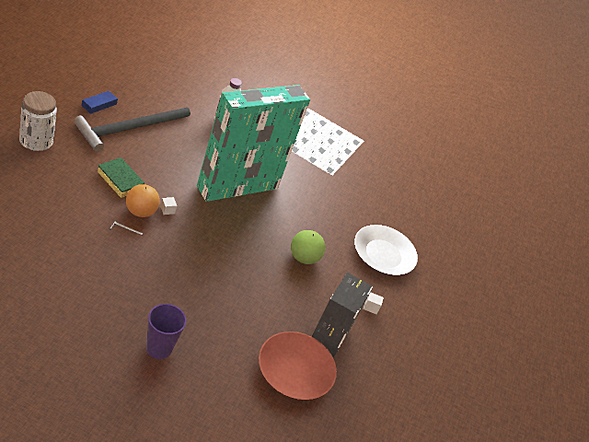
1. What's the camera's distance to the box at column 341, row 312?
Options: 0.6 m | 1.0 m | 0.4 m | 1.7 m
1.7 m
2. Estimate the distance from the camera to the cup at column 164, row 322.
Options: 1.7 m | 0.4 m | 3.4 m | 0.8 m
1.7 m
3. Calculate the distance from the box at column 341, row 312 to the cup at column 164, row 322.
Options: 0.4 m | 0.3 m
0.4 m
